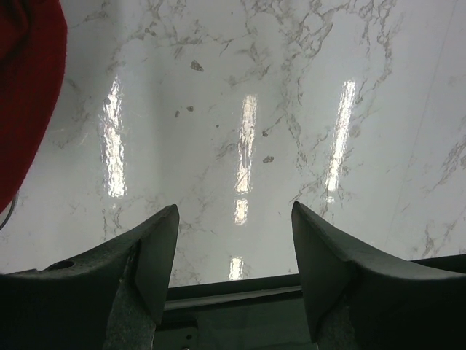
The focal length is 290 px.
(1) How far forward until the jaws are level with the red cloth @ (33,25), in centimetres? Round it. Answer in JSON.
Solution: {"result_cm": 4}
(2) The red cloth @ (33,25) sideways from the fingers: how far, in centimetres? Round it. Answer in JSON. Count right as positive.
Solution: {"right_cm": -8}
